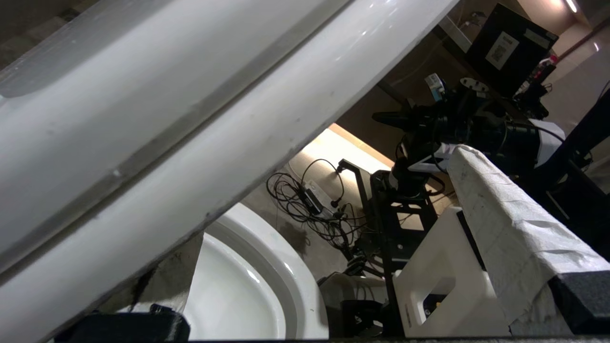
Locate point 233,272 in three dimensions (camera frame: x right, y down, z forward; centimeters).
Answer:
(-12.6, 16.3, 52.7)

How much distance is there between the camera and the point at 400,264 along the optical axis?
2.070 feet

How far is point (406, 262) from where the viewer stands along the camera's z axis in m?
0.63

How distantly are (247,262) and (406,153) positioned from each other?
41.7 centimetres

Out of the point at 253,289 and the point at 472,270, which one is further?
the point at 253,289

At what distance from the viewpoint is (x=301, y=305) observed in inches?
18.72

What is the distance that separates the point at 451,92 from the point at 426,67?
78.0 centimetres

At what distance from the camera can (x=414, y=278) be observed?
0.56 metres

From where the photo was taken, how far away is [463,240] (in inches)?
16.66

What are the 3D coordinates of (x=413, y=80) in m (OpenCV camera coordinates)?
(0.451, -0.412, 1.313)

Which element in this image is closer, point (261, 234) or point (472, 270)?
point (472, 270)

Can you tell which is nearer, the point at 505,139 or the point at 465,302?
the point at 465,302

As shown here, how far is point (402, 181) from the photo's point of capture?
28.37 inches

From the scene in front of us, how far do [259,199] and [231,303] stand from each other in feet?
2.29

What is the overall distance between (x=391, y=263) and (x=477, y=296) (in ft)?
0.82

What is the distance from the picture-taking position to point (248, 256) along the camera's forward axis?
1.718 ft

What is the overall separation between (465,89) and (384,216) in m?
0.31

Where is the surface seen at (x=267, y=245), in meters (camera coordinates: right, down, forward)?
(-0.066, 0.114, 0.511)

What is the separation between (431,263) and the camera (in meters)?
0.51

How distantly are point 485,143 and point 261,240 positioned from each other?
46.2 centimetres

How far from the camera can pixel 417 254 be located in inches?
21.74
